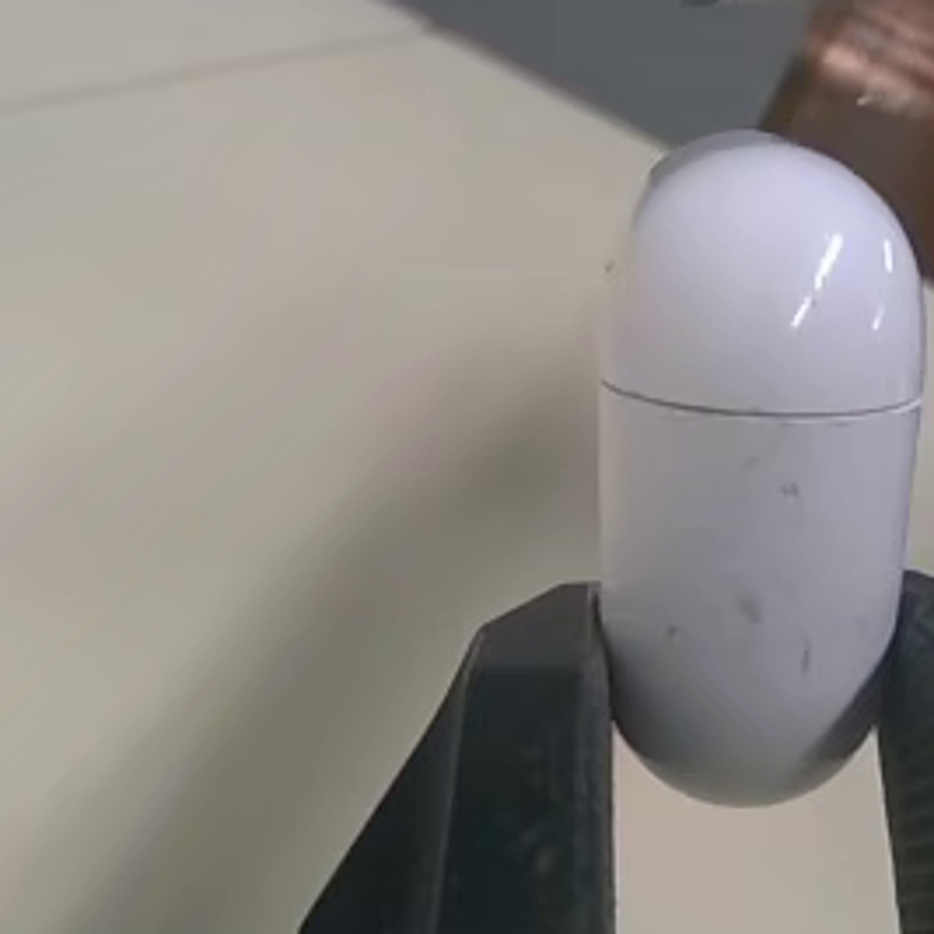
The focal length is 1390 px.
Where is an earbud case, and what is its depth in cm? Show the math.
Position in the image: (757, 456)
Opposite edges: (762, 134), (762, 802)
Size in pixels = 802 - 134 = 668 px
True size ~ 4.2 cm
Distance from the camera = focal length * true size / size in pixels = 1390 * 4.2 / 668 = 8.7 cm
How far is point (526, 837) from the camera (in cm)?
6.8
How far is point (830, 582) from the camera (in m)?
0.083
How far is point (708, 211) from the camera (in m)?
0.082
